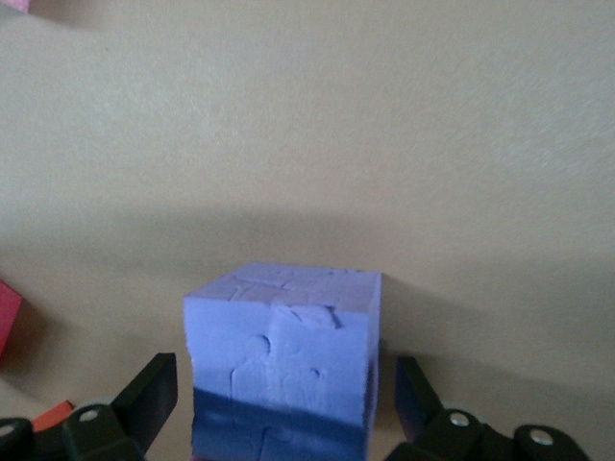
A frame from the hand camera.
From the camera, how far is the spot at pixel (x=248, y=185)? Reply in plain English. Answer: The spot at pixel (x=248, y=185) is at a depth of 17.5 centimetres.
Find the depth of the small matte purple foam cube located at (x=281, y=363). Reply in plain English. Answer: Along the camera's viewing axis, the small matte purple foam cube located at (x=281, y=363) is 11.8 centimetres out.
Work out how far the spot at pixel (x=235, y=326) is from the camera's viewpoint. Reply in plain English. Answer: The depth at the spot at pixel (x=235, y=326) is 12.0 centimetres.
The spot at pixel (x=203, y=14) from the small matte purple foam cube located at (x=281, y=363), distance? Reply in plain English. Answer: The distance separating the spot at pixel (x=203, y=14) and the small matte purple foam cube located at (x=281, y=363) is roughly 15.6 centimetres.
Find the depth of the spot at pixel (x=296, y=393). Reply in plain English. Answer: The distance from the camera to the spot at pixel (x=296, y=393) is 11.8 centimetres.
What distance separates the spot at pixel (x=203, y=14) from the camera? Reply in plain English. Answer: The depth at the spot at pixel (x=203, y=14) is 17.0 centimetres.
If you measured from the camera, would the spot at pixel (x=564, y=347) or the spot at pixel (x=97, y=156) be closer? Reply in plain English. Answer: Between the spot at pixel (x=97, y=156) and the spot at pixel (x=564, y=347), the nearer to the camera turns out to be the spot at pixel (x=564, y=347).
